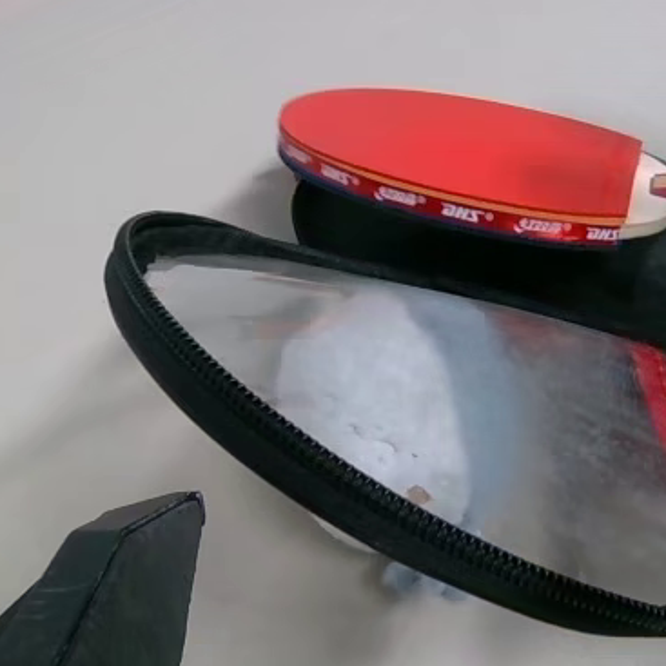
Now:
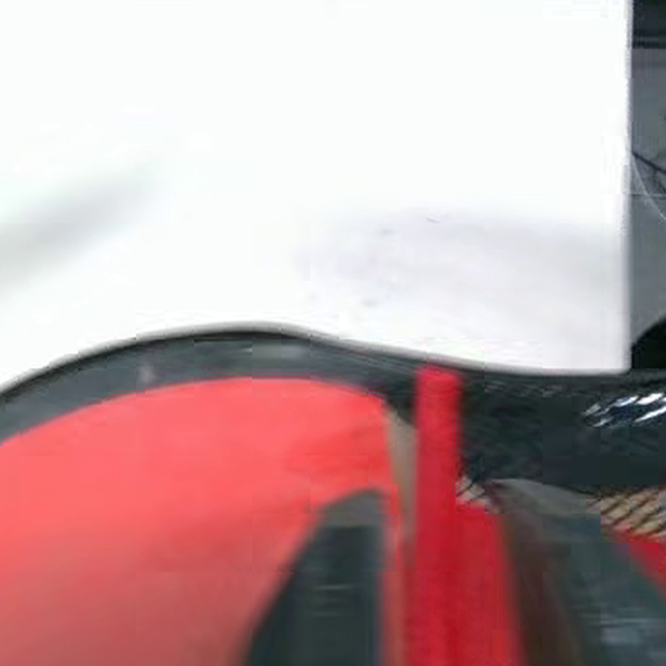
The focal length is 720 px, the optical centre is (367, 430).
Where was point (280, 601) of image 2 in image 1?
on the gripper
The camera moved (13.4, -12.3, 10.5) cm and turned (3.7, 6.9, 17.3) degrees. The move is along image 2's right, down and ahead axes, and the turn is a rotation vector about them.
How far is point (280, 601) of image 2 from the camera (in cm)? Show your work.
Same point in image 1: it moves with the camera, so can't triangulate
Depth by eye ~ 6.9 cm
